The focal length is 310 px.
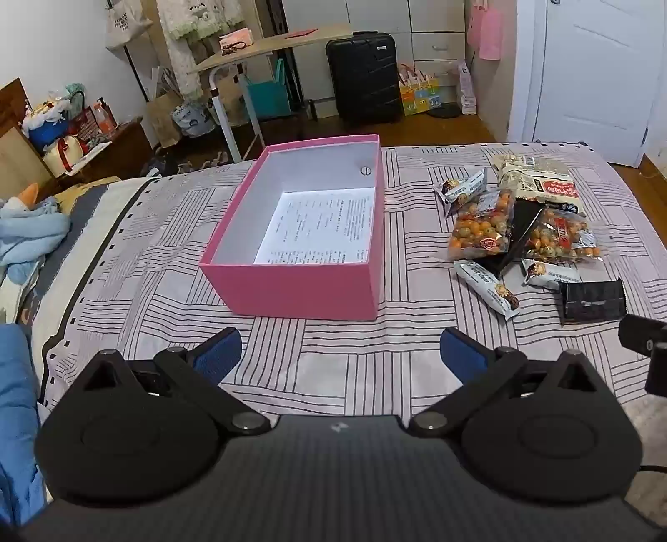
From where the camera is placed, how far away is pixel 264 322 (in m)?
0.413

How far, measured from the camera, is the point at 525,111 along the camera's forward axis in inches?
45.31

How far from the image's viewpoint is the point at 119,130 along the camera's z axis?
1.040 meters

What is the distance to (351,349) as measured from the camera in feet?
1.193

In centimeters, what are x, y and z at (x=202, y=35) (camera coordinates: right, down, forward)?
(-64.5, -107.7, 111.1)

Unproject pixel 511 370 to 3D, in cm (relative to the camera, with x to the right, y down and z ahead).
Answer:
(5.0, 3.2, 7.5)

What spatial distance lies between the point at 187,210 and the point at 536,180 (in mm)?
702

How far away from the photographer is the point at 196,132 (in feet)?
5.192

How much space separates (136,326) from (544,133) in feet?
5.673

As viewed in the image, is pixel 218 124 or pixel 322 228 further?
pixel 218 124

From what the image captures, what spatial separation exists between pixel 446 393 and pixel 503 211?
0.260 meters

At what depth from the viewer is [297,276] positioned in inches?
13.08

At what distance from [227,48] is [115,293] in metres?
0.984

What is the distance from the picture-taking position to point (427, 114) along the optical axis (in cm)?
170.7

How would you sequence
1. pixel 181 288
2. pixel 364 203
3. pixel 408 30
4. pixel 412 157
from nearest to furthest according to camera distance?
pixel 181 288
pixel 364 203
pixel 412 157
pixel 408 30

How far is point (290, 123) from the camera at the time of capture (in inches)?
62.72

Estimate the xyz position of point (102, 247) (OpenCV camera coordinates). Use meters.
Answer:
(-0.594, -0.030, 0.628)

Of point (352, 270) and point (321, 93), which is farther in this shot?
point (321, 93)

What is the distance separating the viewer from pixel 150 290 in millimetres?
484

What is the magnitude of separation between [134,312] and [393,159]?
1.937 ft

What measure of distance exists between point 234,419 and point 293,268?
0.866 feet

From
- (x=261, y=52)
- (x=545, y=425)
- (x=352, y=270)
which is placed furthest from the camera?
(x=261, y=52)

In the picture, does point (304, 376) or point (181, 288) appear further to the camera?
point (181, 288)
